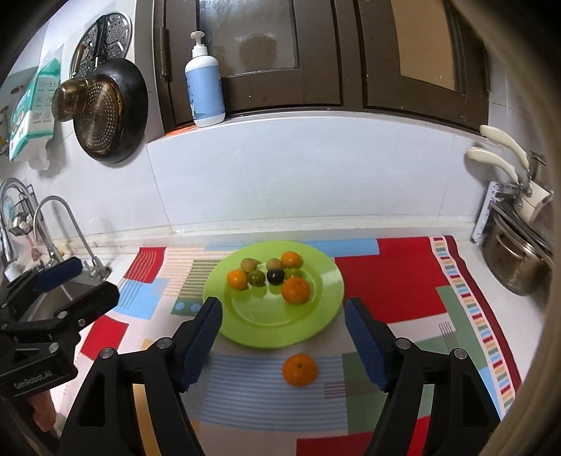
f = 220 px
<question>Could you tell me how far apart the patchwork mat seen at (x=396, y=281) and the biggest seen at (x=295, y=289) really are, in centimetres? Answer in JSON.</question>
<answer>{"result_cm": 17.8}</answer>
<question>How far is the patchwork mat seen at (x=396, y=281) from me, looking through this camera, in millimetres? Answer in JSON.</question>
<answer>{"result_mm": 327}</answer>
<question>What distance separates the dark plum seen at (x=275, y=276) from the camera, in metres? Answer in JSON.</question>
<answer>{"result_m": 0.335}</answer>
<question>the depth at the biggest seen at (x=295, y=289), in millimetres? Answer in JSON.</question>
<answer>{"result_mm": 294}</answer>
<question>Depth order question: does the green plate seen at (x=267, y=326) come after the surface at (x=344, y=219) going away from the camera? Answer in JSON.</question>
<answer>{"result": false}</answer>
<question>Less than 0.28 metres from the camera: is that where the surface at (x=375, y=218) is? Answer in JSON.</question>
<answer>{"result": false}</answer>
